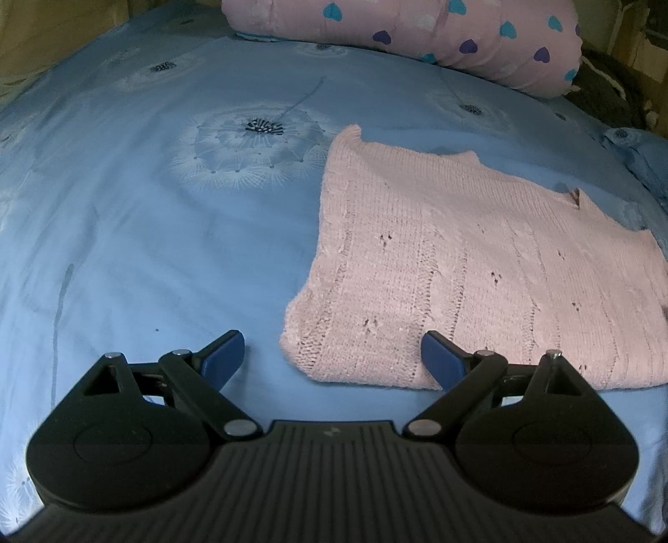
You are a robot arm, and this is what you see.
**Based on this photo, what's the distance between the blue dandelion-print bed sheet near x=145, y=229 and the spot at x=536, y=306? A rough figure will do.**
Roughly 0.29 metres in a straight line.

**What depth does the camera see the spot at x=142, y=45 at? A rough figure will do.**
Depth: 0.59 metres.

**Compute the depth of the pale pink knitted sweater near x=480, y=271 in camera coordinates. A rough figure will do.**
It's about 0.18 metres away.

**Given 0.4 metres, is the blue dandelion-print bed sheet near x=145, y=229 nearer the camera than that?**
yes

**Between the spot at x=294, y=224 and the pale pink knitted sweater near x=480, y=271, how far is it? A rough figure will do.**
Around 0.13 metres, point to point.

